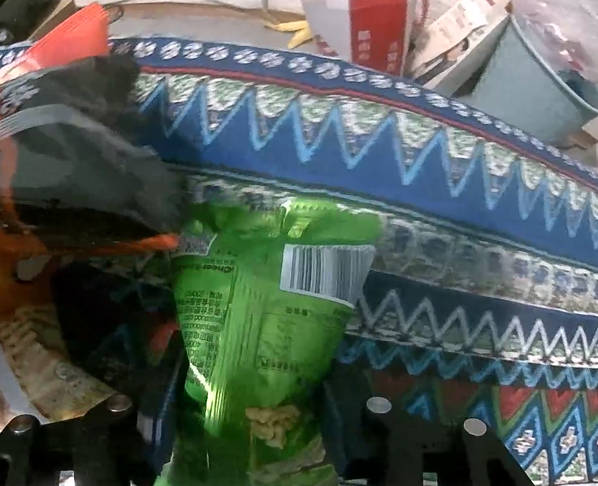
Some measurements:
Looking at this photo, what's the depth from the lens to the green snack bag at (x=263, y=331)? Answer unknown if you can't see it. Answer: 9.0 centimeters
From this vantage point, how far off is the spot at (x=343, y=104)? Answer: 14.9 centimeters
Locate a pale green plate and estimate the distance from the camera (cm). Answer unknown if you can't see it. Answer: unknown
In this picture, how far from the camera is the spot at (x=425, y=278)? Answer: 14.7 centimeters
